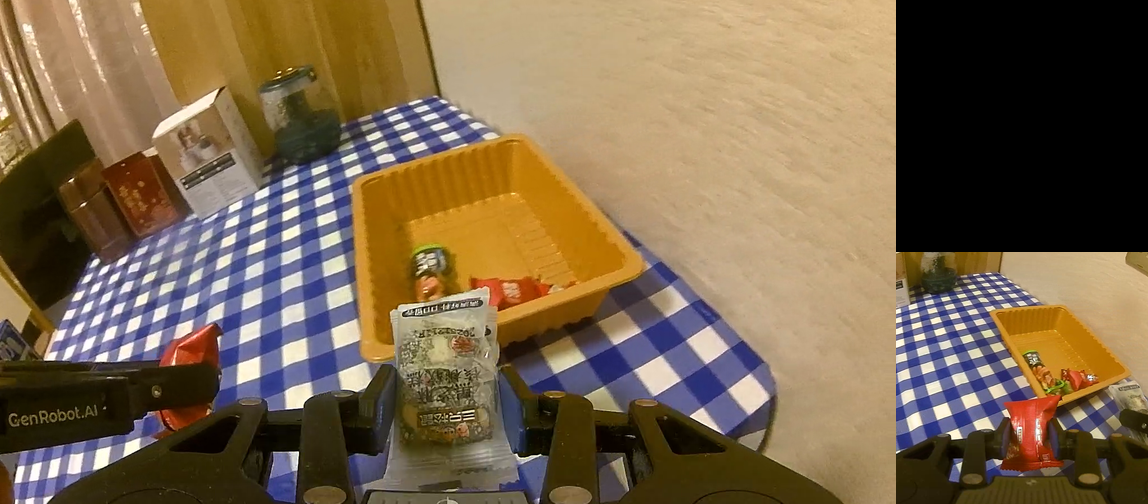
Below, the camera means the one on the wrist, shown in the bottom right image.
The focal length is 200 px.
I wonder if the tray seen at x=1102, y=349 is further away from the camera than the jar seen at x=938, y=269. no
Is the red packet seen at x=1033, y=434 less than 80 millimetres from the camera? no
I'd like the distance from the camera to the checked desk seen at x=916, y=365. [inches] 14.9
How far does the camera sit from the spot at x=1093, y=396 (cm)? 39.2
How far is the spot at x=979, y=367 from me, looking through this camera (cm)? 40.3
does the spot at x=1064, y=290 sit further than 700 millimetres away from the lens no
